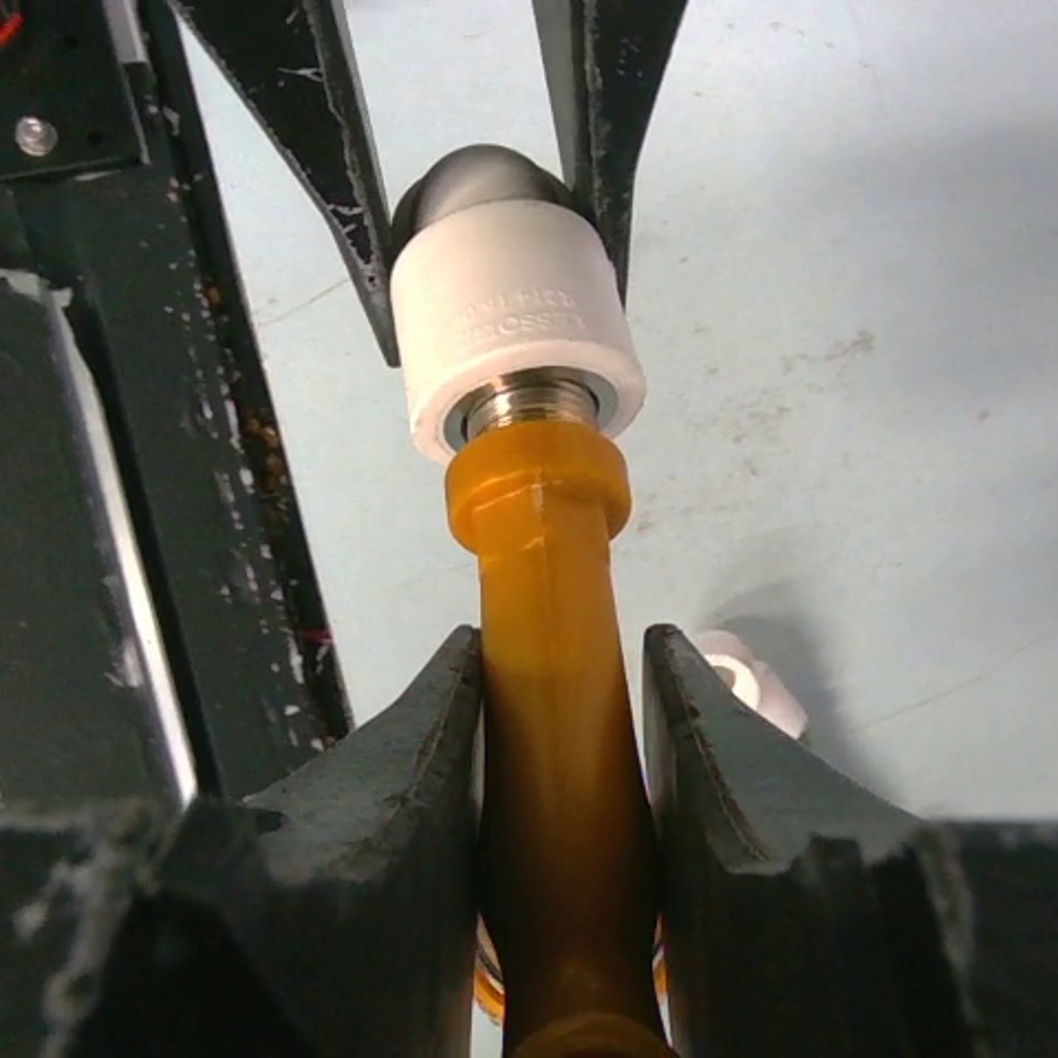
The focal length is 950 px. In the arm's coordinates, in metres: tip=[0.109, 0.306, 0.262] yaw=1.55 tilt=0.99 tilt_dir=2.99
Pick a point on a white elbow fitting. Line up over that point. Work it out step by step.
White elbow fitting: pixel (503, 276)
Spot straight below the gripper: (567, 644)
Gap right in the image ≈ -0.010 m
Gap up in the image ≈ 0.055 m
Image right, in the arm's axes = (cos(yaw), sin(yaw)) = (cos(1.55), sin(1.55)) = (0.021, 1.000)
Image up, in the arm's axes = (-sin(yaw), cos(yaw)) = (-1.000, 0.021)
Move = gap right × image right + gap up × image up = -0.010 × (0.021, 1.000) + 0.055 × (-1.000, 0.021) = (-0.055, -0.009) m
Target = tip + move = (0.109, 0.306) + (-0.055, -0.009) = (0.054, 0.297) m
Distance to move = √((-0.055)² + (-0.009)²) = 0.056 m
Lined up before moving (within 0.02 m)? 0.056 ≥ 0.02, so no
